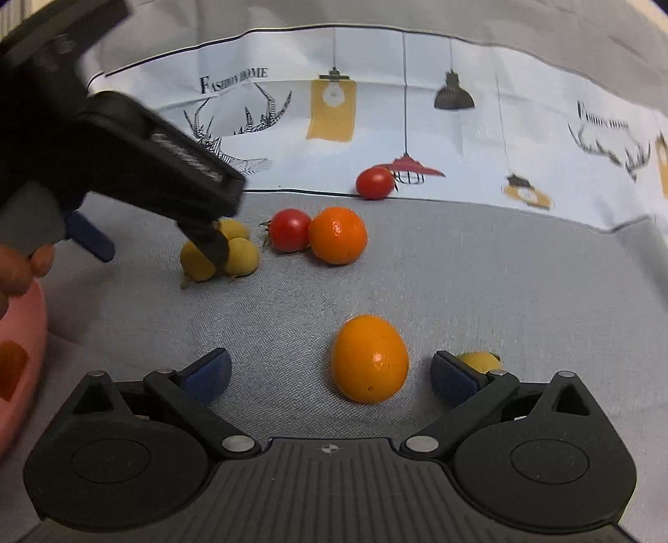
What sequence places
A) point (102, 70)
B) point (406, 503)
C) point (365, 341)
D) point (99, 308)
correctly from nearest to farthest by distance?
1. point (406, 503)
2. point (365, 341)
3. point (99, 308)
4. point (102, 70)

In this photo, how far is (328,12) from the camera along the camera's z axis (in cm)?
31.4

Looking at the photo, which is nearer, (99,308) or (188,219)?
(188,219)

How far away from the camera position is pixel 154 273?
204 mm

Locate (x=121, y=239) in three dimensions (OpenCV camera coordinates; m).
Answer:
(-0.193, -0.038, 0.239)

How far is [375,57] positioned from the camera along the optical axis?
0.345 m

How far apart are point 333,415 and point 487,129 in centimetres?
39.6

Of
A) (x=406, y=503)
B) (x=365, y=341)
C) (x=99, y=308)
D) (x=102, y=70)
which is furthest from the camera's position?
(x=102, y=70)

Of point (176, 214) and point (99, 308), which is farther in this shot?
point (99, 308)

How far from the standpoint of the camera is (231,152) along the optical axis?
1.167 ft

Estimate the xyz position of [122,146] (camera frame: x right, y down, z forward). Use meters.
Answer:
(-0.073, -0.047, 0.084)

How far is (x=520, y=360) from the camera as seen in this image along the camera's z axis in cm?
14.2

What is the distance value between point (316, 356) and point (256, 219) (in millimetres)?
142

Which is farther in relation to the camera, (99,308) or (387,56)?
(387,56)

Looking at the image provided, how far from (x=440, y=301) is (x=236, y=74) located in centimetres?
41.3

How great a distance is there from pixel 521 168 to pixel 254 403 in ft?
1.264

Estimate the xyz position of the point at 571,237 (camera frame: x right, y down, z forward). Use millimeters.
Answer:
(222, -40, 226)

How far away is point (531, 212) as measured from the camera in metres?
0.256

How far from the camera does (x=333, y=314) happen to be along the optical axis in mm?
174

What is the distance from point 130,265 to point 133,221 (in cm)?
7.5

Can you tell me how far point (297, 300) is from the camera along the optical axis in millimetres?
183

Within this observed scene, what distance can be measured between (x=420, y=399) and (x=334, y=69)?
0.409m

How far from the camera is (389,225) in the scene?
23.7 cm
